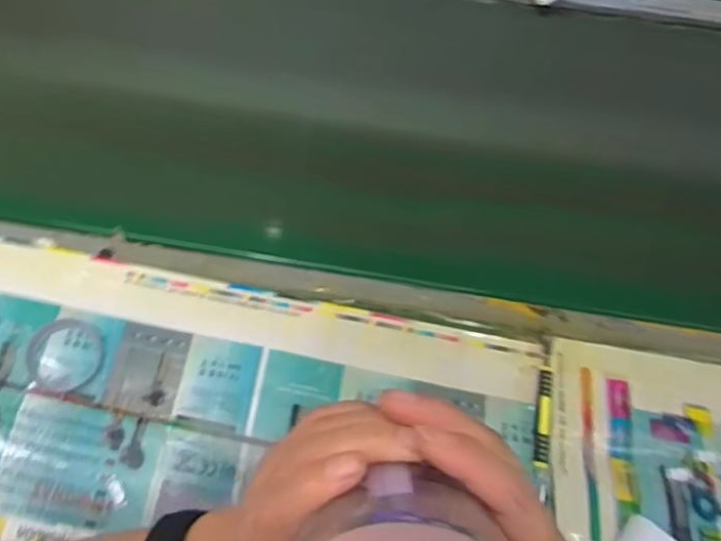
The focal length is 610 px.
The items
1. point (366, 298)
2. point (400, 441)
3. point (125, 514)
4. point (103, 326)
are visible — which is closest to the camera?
point (400, 441)

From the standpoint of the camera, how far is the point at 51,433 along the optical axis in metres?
0.443

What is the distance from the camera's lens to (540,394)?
52.4 cm

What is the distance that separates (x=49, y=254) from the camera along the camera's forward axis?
0.505 meters

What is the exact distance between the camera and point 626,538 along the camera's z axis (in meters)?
0.487

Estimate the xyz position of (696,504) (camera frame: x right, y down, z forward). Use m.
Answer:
(0.250, 0.177, 0.520)

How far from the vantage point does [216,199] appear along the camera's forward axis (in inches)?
31.34

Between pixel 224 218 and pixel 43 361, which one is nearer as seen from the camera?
pixel 43 361

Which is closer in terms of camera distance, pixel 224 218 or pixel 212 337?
pixel 212 337

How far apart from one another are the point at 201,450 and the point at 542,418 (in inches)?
10.56

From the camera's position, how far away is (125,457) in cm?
44.7

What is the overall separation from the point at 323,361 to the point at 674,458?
283 millimetres

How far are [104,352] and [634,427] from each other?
0.430 m

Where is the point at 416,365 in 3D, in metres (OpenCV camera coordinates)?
(0.042, 0.077, 0.519)

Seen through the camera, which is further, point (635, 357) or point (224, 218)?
point (224, 218)

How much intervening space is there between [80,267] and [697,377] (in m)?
0.533

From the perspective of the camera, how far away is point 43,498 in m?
0.425

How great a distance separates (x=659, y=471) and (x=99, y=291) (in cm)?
47.1

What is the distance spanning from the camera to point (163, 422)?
0.465 metres

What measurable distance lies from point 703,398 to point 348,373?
0.294 meters

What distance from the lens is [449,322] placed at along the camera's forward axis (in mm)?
541

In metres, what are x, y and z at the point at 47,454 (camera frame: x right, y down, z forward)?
(-0.239, 0.140, 0.438)

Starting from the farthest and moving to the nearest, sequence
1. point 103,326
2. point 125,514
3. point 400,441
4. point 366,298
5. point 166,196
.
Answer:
point 166,196 → point 366,298 → point 103,326 → point 125,514 → point 400,441
